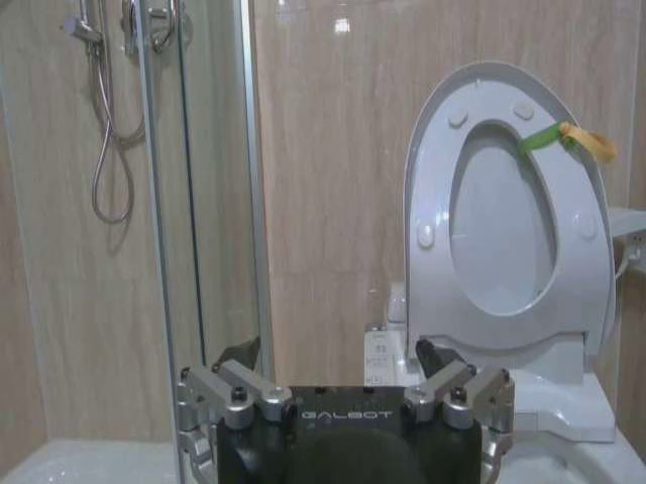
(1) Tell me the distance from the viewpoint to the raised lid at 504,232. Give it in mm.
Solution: 703 mm.
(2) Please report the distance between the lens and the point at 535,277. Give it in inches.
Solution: 26.5 in.
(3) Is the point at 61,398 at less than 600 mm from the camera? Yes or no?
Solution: No.
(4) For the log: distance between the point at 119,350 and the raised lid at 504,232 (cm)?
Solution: 119.7 cm.
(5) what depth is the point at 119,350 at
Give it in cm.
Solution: 111.4 cm.
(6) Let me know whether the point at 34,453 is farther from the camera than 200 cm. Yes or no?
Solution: No.
